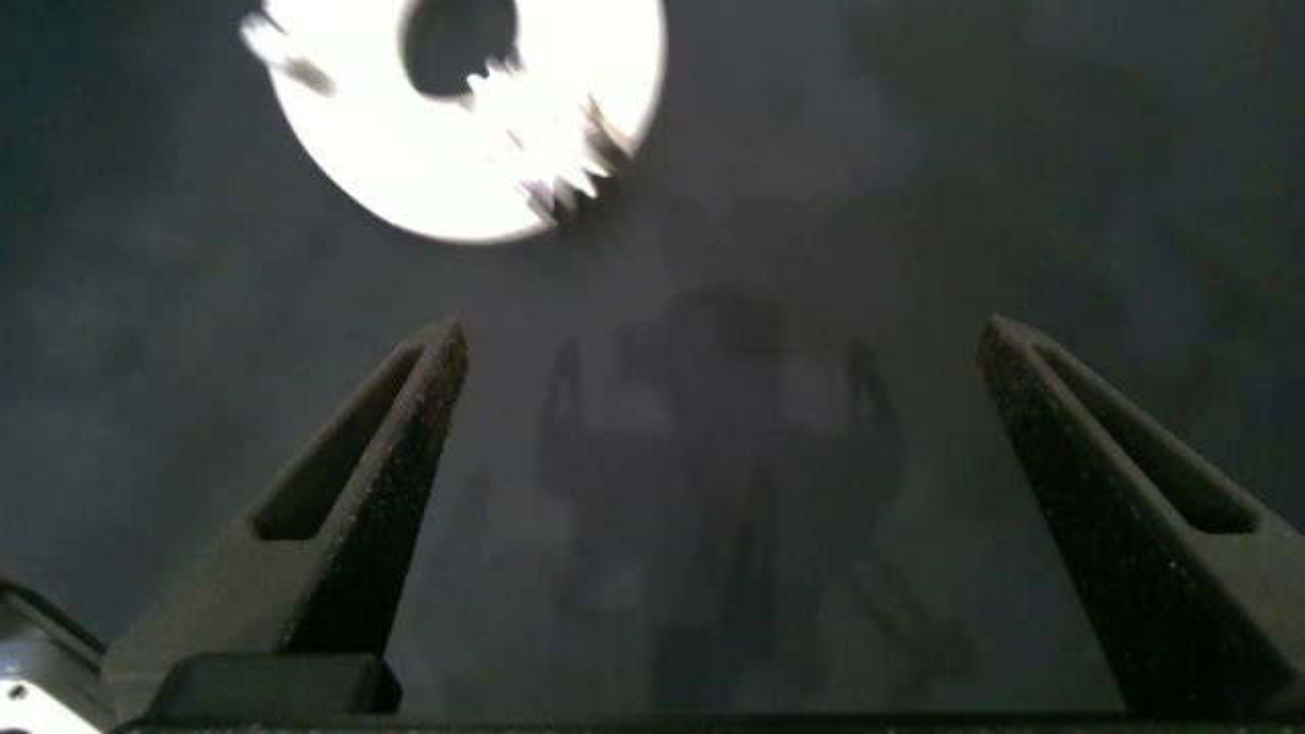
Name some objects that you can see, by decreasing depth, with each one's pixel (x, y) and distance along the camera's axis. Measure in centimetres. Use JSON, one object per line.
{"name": "white round disc", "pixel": [423, 164], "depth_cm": 24.1}
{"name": "shiny metal part", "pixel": [563, 151], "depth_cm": 22.9}

